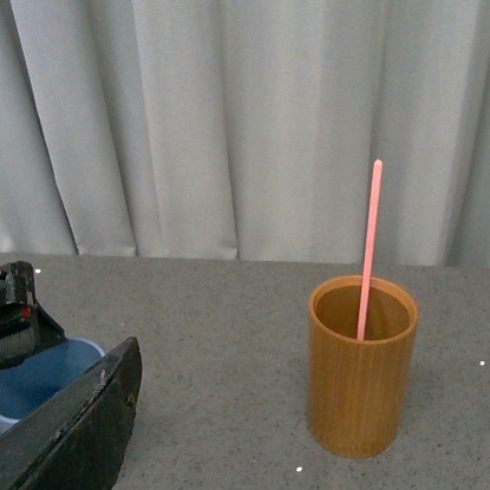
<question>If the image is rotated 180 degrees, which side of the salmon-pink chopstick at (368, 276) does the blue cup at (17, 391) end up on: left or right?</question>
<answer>right</answer>
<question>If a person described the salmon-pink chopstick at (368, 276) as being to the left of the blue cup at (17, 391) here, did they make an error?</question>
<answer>yes</answer>
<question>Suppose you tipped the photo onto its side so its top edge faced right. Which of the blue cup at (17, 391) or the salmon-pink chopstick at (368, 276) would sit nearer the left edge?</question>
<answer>the blue cup</answer>
